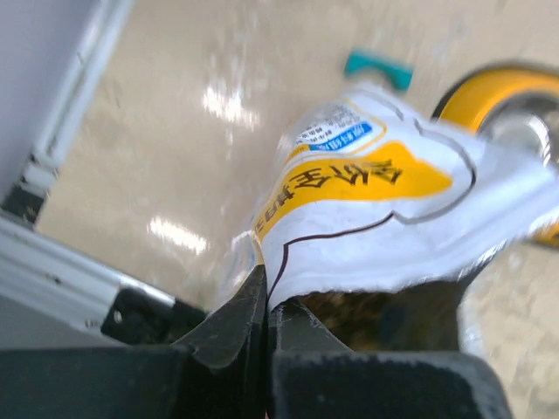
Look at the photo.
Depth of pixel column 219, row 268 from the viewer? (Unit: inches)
Somewhere near 18.7 in.

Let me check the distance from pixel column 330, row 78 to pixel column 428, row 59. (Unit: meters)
Around 0.120 m, point to point.

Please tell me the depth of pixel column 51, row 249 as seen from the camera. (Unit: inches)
It's about 18.4 in away.

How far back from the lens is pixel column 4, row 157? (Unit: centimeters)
About 45.5 cm.

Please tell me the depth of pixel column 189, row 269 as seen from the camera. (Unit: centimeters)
Its depth is about 47.4 cm.

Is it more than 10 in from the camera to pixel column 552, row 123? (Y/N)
Y

